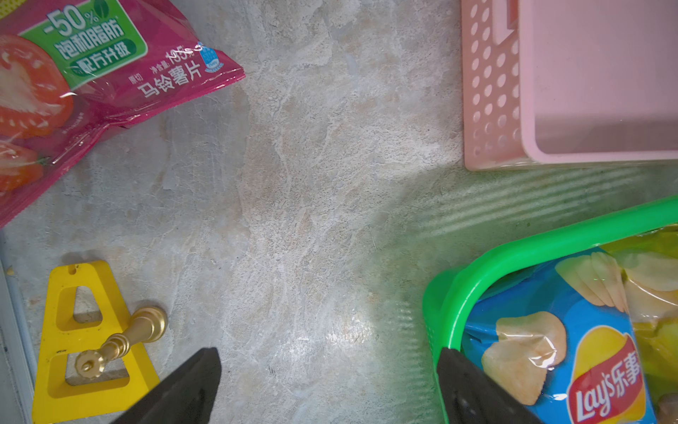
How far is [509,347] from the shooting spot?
166 mm

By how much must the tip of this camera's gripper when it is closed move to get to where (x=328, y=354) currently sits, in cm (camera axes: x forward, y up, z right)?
(13.9, -7.4, -0.2)

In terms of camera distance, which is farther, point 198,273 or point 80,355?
point 198,273

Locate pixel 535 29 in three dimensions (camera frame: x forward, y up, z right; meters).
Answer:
(0.240, 0.180, 0.207)

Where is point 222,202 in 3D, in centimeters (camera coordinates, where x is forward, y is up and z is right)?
(22.3, 1.5, -10.2)

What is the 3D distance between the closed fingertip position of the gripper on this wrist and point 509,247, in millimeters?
128

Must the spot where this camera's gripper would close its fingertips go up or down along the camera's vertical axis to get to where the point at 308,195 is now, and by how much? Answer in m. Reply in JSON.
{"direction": "up", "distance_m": 0.072}

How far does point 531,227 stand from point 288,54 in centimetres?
29.5

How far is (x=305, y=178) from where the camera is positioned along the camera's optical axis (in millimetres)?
229

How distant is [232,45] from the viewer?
0.725 ft

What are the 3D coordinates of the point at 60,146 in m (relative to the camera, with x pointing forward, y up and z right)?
(0.171, 0.050, -0.194)

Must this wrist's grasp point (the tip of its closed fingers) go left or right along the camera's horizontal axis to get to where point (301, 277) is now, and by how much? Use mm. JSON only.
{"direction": "left", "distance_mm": 29}

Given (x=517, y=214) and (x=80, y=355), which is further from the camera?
(x=517, y=214)

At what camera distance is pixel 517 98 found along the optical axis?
16.3 cm

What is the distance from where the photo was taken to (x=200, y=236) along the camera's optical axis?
0.222 m

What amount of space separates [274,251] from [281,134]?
0.342 feet

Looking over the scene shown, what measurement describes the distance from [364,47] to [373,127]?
0.239 ft

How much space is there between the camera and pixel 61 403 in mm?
199

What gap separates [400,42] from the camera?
234mm

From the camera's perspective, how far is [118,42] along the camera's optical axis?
15.2cm

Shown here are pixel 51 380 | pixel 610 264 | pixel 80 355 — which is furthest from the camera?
pixel 51 380

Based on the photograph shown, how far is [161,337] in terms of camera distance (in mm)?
221

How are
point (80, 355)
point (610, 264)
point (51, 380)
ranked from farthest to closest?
point (51, 380)
point (610, 264)
point (80, 355)

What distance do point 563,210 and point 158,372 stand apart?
1.419 feet

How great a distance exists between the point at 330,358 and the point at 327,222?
126 millimetres

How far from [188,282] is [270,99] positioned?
7.02 inches
